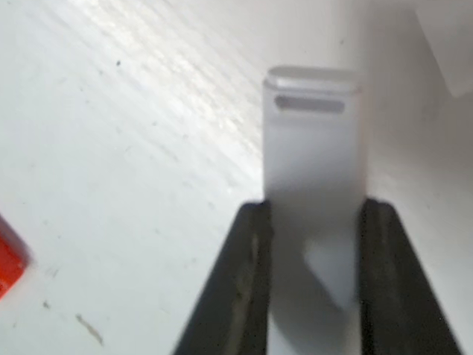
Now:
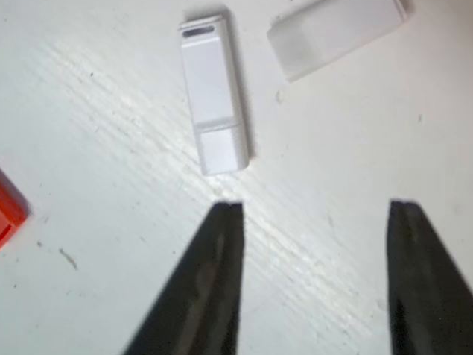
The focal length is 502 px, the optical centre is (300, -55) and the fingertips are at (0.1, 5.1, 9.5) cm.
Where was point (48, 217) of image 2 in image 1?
[58, 269]
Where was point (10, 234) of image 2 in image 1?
[1, 293]
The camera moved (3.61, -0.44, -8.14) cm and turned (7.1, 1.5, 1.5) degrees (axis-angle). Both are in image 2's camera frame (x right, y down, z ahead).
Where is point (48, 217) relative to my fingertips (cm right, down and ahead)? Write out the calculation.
In image 1: (58, 269)
Lens distortion: small
Without the rotation = (58, 269) rotated by (-7.1, -1.5, -1.5) degrees = (27, 378)
Shift in y = 378 − 217 = 161 px
Pixels from centre = 378 − (-55) = 433 px
Depth = (focal length × move down − pixels from centre × move ahead) ÷ shift = (502 × (-0.44) − 433 × (-8.14)) ÷ 161 = (-220.88 − (-3524.62)) ÷ 161 = 3303.74 ÷ 161 = 20.5 cm
Right of the camera ≈ -10.3 cm
Down from the camera ≈ 10.4 cm
From the fingertips = (right, down, depth) − fingertips = (-10.3, 10.4, 20.5) − (0.1, 5.1, 9.5) = (-10.4, 5.3, 11.0) cm
Would closing now pinch that exact spot? no
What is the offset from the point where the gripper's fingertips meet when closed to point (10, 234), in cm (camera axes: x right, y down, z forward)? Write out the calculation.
In image 1: (1, 293)
Lens distortion: small
Without the rotation = (1, 293) rotated by (-7.1, -1.5, -1.5) degrees = (-39, 411)
Shift in y = 411 − 234 = 177 px
Pixels from centre = 411 − (-55) = 466 px
Depth = (focal length × move down − pixels from centre × move ahead) ÷ shift = (502 × (-0.44) − 466 × (-8.14)) ÷ 177 = (-220.88 − (-3793.24)) ÷ 177 = 3572.36 ÷ 177 = 20.2 cm
Right of the camera ≈ -11.7 cm
Down from the camera ≈ 10.9 cm
From the fingertips = (right, down, depth) − fingertips = (-11.7, 10.9, 20.2) − (0.1, 5.1, 9.5) = (-11.8, 5.8, 10.7) cm
Would closing now pinch that exact spot? no
